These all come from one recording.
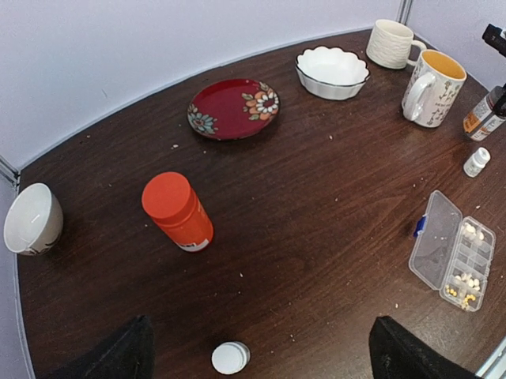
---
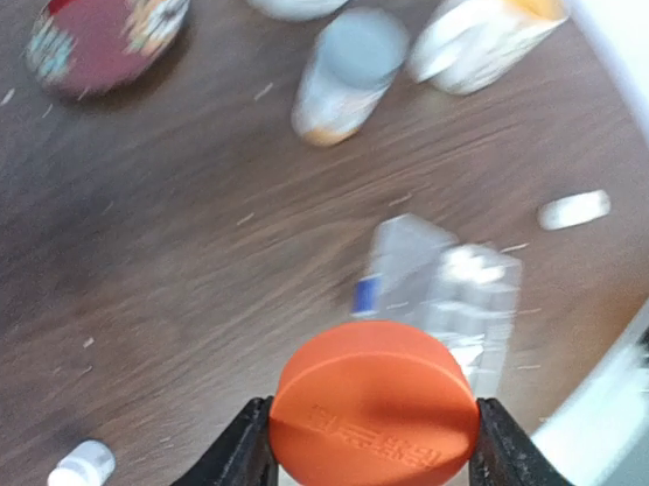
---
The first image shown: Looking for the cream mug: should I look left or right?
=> Right
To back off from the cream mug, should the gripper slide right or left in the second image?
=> Left
